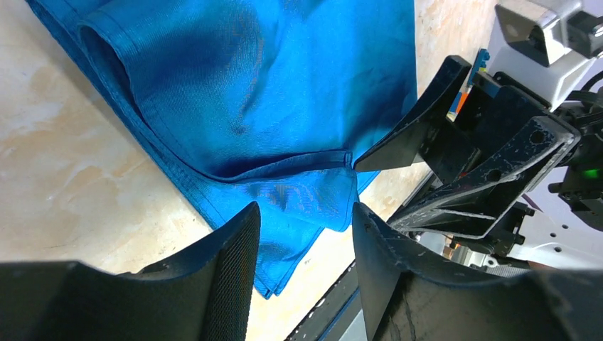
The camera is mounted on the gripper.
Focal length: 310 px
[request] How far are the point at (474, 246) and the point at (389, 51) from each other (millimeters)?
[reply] 340mm
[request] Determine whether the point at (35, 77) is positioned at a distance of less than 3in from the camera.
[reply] no
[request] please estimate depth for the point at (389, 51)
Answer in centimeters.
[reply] 26.9cm
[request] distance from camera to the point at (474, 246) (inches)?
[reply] 18.0in
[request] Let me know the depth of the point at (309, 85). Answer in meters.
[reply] 0.210m
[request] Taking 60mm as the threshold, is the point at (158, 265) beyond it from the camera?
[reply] yes
